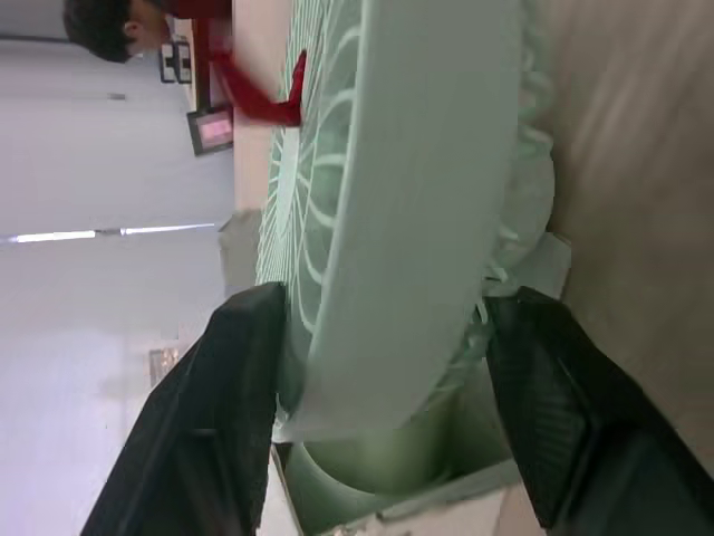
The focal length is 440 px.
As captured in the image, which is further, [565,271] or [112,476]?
[565,271]

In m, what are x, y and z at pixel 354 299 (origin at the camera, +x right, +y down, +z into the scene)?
(-0.001, 0.005, 0.067)

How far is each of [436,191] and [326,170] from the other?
0.93 inches

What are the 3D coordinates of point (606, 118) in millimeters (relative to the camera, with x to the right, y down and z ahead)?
(69, -42, 121)

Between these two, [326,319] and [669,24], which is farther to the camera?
[669,24]

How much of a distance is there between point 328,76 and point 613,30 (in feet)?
0.28

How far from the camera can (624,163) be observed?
11.7 cm

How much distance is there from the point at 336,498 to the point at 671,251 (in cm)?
12.5

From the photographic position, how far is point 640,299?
11.7cm

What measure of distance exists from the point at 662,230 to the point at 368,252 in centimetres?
8.9

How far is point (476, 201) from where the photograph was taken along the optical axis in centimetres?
6.5

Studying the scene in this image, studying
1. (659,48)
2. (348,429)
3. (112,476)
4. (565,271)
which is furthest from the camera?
(565,271)

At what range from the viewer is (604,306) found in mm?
127

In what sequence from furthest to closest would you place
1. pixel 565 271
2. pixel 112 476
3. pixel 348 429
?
pixel 565 271 → pixel 348 429 → pixel 112 476

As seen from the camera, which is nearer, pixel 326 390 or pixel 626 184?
pixel 326 390

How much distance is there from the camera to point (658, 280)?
0.11 meters

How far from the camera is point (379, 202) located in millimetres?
62

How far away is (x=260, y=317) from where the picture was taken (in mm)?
75

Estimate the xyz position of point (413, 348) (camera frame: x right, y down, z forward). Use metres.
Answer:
(0.009, 0.014, 0.075)

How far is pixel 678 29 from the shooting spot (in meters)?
0.10

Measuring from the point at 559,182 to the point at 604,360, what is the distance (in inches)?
3.33

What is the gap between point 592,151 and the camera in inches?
4.94
